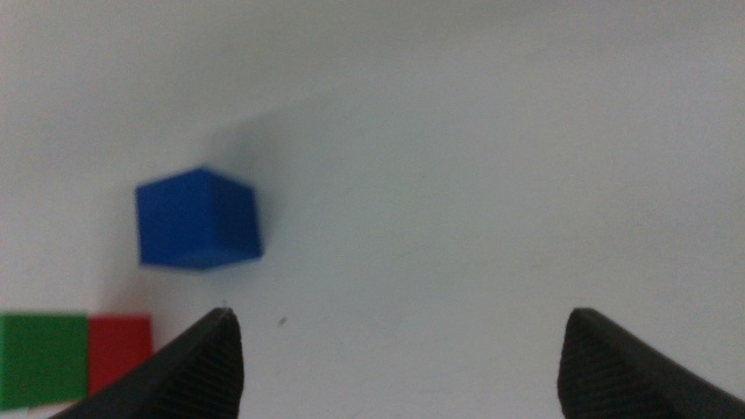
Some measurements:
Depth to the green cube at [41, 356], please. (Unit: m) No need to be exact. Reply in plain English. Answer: The camera is separated from the green cube at [41, 356] by 0.26 m.
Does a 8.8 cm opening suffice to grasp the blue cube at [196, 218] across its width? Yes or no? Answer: yes
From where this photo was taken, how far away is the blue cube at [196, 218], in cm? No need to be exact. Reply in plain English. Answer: The blue cube at [196, 218] has a depth from the camera of 30 cm.
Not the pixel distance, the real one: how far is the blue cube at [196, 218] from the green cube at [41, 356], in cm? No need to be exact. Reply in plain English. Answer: The vector from the blue cube at [196, 218] to the green cube at [41, 356] has a length of 10 cm.
